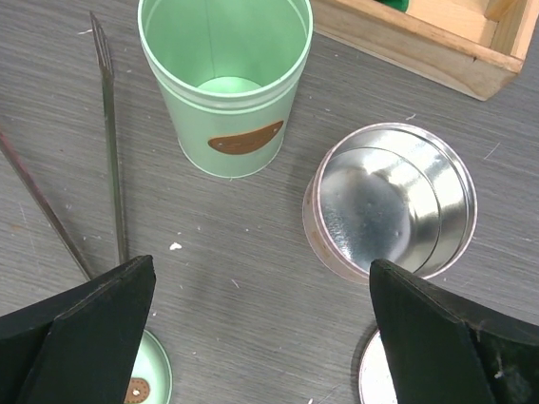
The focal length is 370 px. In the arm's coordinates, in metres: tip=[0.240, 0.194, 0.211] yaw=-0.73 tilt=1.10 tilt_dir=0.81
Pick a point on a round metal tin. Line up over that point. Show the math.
Round metal tin: at (377, 393)
Where the gripper would land: (249, 289)
Error right in the picture ≈ 0.116 m
Error up in the picture ≈ -0.091 m
Picture right, in the arm's axes = (cos(yaw), sin(yaw)) = (cos(-0.73), sin(-0.73)) = (0.745, -0.667)
Picture up, in the arm's axes = (-sin(yaw), cos(yaw)) = (0.667, 0.745)
Move = error right × picture right + error up × picture up = 0.116 × (0.745, -0.667) + (-0.091) × (0.667, 0.745) = (0.026, -0.145) m
New position = tip + move = (0.240, 0.194) + (0.026, -0.145) = (0.266, 0.049) m
Distance to move = √(0.026² + (-0.145)²) = 0.147 m
Lined up to begin with (within 0.02 m)? 0.147 ≥ 0.02, so no
